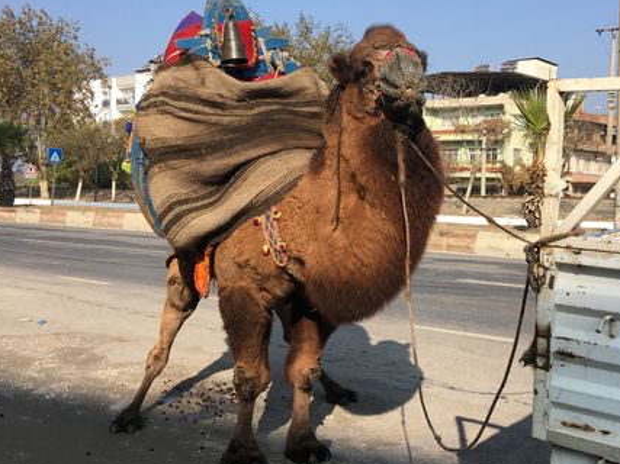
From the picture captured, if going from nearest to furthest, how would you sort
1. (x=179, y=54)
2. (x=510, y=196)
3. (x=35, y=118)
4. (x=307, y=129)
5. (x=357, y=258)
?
(x=357, y=258), (x=307, y=129), (x=179, y=54), (x=510, y=196), (x=35, y=118)

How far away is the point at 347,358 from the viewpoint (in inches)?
271

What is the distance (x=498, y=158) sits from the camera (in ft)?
158

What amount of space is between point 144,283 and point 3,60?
36.3m

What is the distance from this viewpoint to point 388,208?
362cm

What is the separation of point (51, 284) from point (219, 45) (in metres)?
7.80

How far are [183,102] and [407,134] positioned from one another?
71.9 inches

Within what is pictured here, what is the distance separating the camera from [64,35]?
149ft

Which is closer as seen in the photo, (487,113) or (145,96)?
(145,96)

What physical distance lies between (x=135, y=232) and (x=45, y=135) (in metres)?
23.0

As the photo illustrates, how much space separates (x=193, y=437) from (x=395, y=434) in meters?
1.31

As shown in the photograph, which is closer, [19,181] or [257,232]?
[257,232]

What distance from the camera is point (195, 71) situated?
16.5 feet

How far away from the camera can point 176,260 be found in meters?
5.34

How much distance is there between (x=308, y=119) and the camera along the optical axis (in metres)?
4.47

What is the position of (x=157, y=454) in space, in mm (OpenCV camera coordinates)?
(-917, 1347, 4550)

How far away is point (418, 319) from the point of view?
887 centimetres

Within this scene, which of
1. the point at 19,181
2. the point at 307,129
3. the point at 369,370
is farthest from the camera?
the point at 19,181

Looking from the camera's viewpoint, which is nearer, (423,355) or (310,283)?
(310,283)

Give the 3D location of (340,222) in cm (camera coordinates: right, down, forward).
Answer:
(16, -5, 375)

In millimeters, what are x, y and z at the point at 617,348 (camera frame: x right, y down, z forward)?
(1091, 415, 2558)

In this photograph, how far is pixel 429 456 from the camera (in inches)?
173

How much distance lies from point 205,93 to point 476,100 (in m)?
39.0
